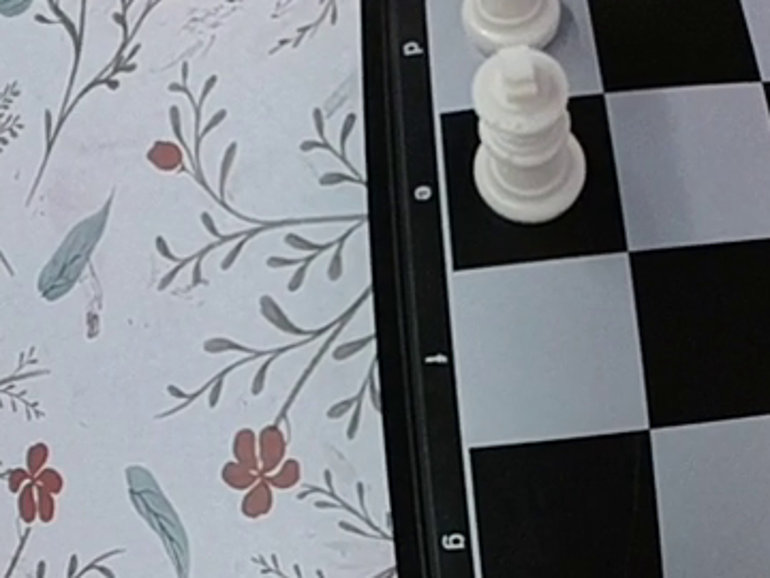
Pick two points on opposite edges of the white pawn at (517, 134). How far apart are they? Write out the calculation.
Physical size: about 1.3 cm
Opposite edges: (481, 136), (570, 133)
Size in the image = sqrt((570 - 481)^2 + (136 - 133)^2) = 89 px
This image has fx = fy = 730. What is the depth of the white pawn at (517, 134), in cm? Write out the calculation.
Depth = focal length * physical size / size in the image = 730 * 1.3 / 89 = 10.7 cm
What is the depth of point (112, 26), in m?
0.166
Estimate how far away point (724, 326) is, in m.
0.125
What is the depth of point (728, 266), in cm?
12.6
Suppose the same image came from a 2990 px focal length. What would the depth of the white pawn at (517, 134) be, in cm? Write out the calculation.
Depth = focal length * physical size / size in the image = 2990 * 1.3 / 89 = 43.7 cm
